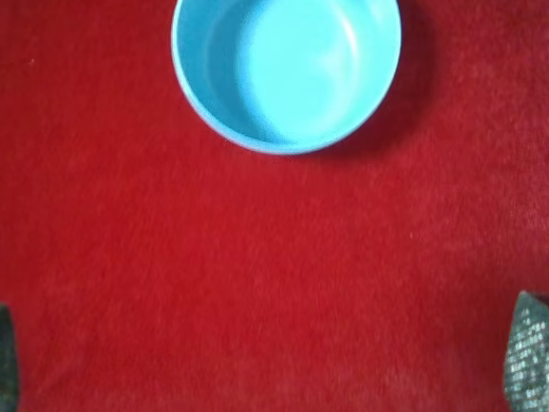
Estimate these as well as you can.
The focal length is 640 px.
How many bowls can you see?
There is one bowl in view.
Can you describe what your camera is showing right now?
An empty light blue bowl, cut off by the top edge of the view, sits on a red fabric-like surface, with parts of the gripper's fingers visible at the lower left and right edges.
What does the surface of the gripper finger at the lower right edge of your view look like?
It is grey with a textured, mesh-like pattern of small light flecks.
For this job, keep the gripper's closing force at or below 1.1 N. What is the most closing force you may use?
1.1 N
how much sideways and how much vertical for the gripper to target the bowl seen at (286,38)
3 centimeters to the right / 1 centimeter up
